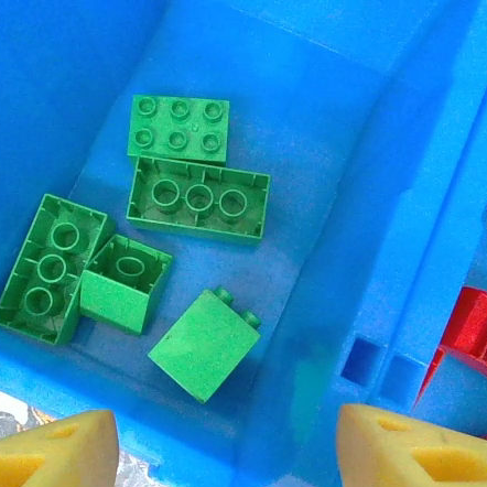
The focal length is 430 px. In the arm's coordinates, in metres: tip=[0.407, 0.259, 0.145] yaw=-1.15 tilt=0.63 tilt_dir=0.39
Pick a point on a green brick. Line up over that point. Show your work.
Green brick: at (207, 342)
Spot straight below the gripper: (222, 389)
Gap right in the picture: about -0.006 m
Gap up in the picture: about 0.019 m
Picture right, in the arm's axes = (cos(yaw), sin(yaw)) = (cos(-1.15), sin(-1.15)) = (0.408, -0.913)
Picture up, in the arm's axes = (-sin(yaw), cos(yaw)) = (0.913, 0.408)
Move = gap right * picture right + gap up * picture up = -0.006 * (0.408, -0.913) + 0.019 * (0.913, 0.408) = (0.015, 0.013) m
Goal = tip + move = (0.407, 0.259) + (0.015, 0.013) = (0.422, 0.272) m
Length of the move = sqrt(0.015^2 + 0.013^2) = 0.01985 m
Lined up before moving (within 0.02 m)? 0.01985 < 0.02, so yes
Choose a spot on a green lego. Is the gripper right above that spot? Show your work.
Green lego: at (183, 197)
Spot straight below the gripper: (222, 389)
Gap right in the picture: about -0.018 m
Gap up in the picture: about 0.088 m
Picture right, in the arm's axes = (cos(yaw), sin(yaw)) = (cos(-1.15), sin(-1.15)) = (0.408, -0.913)
Picture up, in the arm's axes = (-sin(yaw), cos(yaw)) = (0.913, 0.408)
Move = gap right * picture right + gap up * picture up = -0.018 * (0.408, -0.913) + 0.088 * (0.913, 0.408) = (0.073, 0.052) m
Goal = tip + move = (0.407, 0.259) + (0.073, 0.052) = (0.480, 0.311) m
Length of the move = sqrt(0.073^2 + 0.052^2) = 0.090 m
Lined up (within 0.02 m)? 0.090 >= 0.02, so no
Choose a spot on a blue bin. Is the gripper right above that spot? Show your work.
Blue bin: at (367, 76)
Spot straight below the gripper: (222, 389)
Gap right in the picture: about 0.083 m
Gap up in the picture: about 0.162 m
Picture right, in the arm's axes = (cos(yaw), sin(yaw)) = (cos(-1.15), sin(-1.15)) = (0.408, -0.913)
Picture up, in the arm's axes = (-sin(yaw), cos(yaw)) = (0.913, 0.408)
Move = gap right * picture right + gap up * picture up = 0.083 * (0.408, -0.913) + 0.162 * (0.913, 0.408) = (0.182, -0.010) m
Goal = tip + move = (0.407, 0.259) + (0.182, -0.010) = (0.589, 0.249) m
Length of the move = sqrt(0.182^2 + (-0.010)^2) = 0.182 m
Lined up (within 0.02 m)? 0.182 >= 0.02, so no
